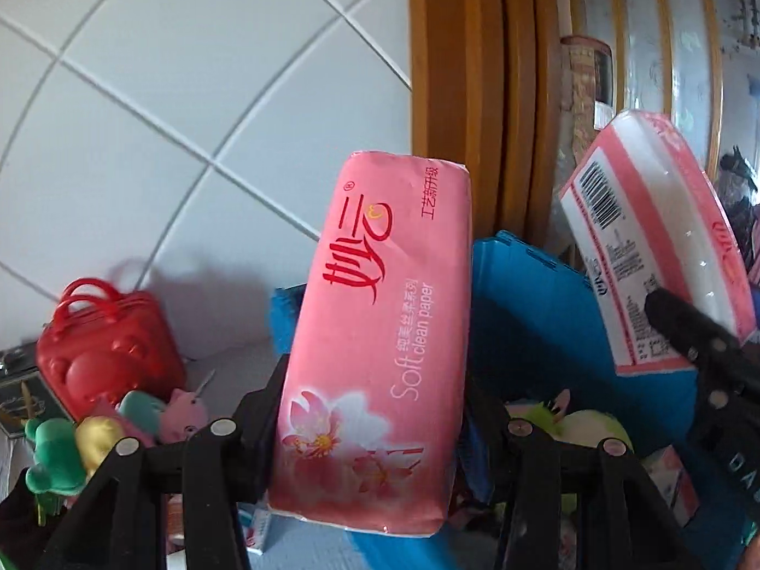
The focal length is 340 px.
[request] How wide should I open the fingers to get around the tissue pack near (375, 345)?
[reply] around 4.8 centimetres
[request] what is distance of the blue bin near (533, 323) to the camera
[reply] around 45.2 centimetres
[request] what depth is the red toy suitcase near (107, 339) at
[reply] around 44.2 centimetres
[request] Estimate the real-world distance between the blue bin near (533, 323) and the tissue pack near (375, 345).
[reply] around 44.1 centimetres
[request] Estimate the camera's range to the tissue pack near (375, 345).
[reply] around 8.8 centimetres
